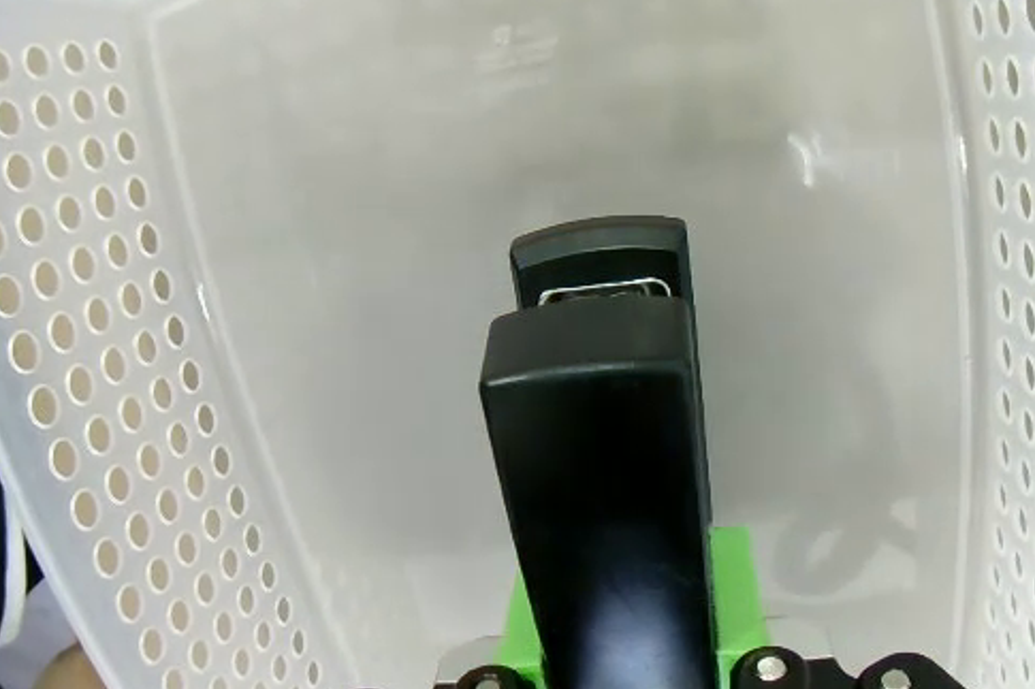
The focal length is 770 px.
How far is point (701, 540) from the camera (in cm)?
10.4
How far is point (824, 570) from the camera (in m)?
0.189
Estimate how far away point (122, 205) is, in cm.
15.7
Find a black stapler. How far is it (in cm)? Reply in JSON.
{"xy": [600, 579], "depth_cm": 10.6}
